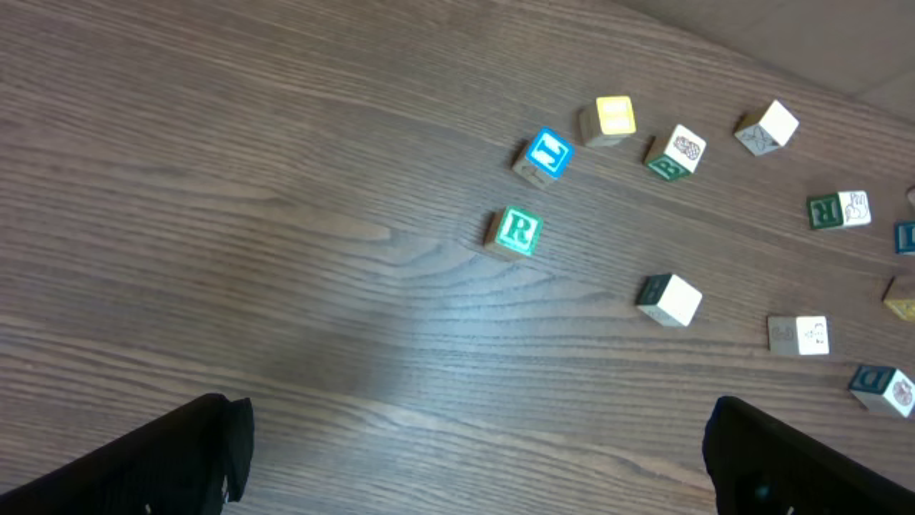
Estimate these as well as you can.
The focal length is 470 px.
Q: From where the fingers are now, what move reaches the yellow cube at (608, 116)? Give all three directions.
(A) 11.7 centimetres to the right, 1.3 centimetres up and 30.2 centimetres forward
(B) 11.7 centimetres to the left, 1.3 centimetres up and 30.2 centimetres forward
A: A
Q: To grab the wooden cube at (668, 299), do I steer left or right?
(A) left
(B) right
A: B
Q: Is the gripper lined up with the green-edged cube at (516, 226) to within 5 centimetres?
(A) Yes
(B) No
A: B
Q: With a tolerance of 2.6 centimetres, is the gripper pointed at the blue-lettered cube at (541, 163)?
(A) Yes
(B) No
A: B
Q: how far till the fingertips are even with the green-edged cube at (516, 226)
(A) 96.1 centimetres
(B) 23.9 centimetres
(C) 47.9 centimetres
(D) 192.6 centimetres
A: B
